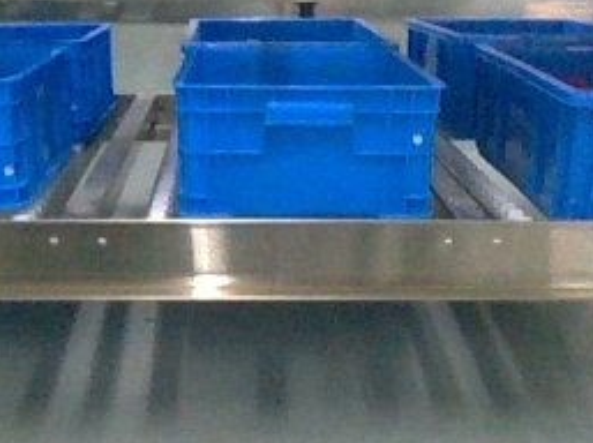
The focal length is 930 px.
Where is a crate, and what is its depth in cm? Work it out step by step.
Location: (321, 132)
Edge pixels: (178, 129), (434, 129)
Size in the image = 434 - 178 = 256 px
Real size ~ 30.1 cm
Depth = focal length * real size / size in the image = 930 * 30.1 / 256 = 109.3 cm
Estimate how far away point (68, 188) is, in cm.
136.0
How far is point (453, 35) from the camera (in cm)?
151.9
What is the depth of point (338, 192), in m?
1.129
